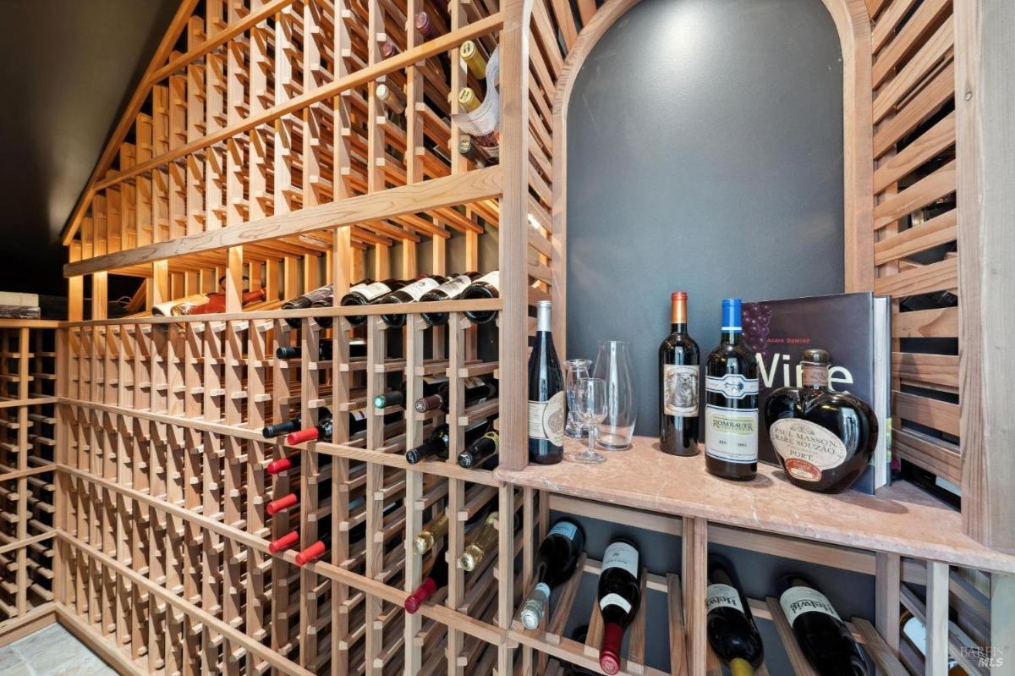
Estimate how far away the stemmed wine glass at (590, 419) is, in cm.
71.7
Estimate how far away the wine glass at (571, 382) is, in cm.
75.3
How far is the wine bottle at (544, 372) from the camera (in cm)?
72.2
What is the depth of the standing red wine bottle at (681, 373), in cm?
72.2
